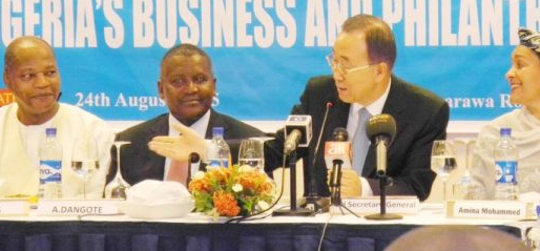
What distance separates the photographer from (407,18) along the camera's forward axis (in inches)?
364

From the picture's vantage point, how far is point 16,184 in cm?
802

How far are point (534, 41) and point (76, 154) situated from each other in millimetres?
1939

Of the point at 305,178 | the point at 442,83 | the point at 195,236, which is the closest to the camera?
the point at 195,236

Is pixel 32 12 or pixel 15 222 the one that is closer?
pixel 15 222

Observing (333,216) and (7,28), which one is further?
(7,28)

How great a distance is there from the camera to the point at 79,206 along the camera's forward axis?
20.6 feet

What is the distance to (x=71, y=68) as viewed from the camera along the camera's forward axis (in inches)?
379

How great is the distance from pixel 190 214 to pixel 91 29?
3331mm

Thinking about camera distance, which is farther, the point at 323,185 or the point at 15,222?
the point at 323,185

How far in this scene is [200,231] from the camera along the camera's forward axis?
5.96m

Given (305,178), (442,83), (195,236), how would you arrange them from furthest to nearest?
(442,83) → (305,178) → (195,236)

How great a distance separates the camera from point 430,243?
135 centimetres

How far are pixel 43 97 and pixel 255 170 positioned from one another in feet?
7.12

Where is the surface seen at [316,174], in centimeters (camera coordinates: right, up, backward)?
(20, -22, -788)

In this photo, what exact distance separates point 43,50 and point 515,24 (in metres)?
2.47

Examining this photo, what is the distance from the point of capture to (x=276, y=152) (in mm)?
7932

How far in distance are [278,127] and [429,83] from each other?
2.69 ft

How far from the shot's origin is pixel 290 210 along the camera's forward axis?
624 centimetres

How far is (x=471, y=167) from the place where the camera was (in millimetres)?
7700

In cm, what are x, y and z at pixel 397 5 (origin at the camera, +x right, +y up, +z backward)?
(66, 61, -925)

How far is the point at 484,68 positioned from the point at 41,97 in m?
2.39

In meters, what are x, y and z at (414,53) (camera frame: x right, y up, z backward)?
(0.75, 0.37, -9.31)
